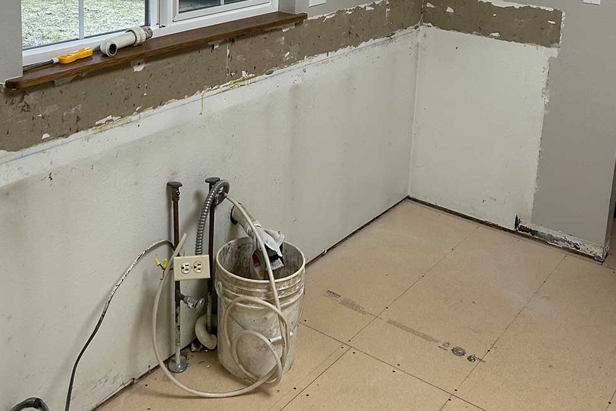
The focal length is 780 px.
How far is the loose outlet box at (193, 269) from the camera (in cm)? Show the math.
Edges: (172, 267), (209, 267)
Actual span parallel to the image plane ≈ 12.1 cm
Apparent span = 209 − 172 = 37 px
Distance from the camera = focal length × actual span ÷ apparent span = 780 × 12.1 ÷ 37 = 255.1 cm
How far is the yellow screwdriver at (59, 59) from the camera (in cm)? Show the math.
Edges: (24, 71), (94, 50)
Actual span parallel to the image plane ≈ 20.2 cm
Apparent span = √((94 − 24)² + (71 − 50)²) = 73 px
Distance from the camera = focal length × actual span ÷ apparent span = 780 × 20.2 ÷ 73 = 215.8 cm
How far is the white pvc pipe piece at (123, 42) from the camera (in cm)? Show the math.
Edges: (100, 50), (151, 29)
Actual span parallel to the image plane ≈ 16.7 cm
Apparent span = √((151 − 100)² + (50 − 29)²) = 55 px
Distance from the camera = focal length × actual span ÷ apparent span = 780 × 16.7 ÷ 55 = 236.8 cm
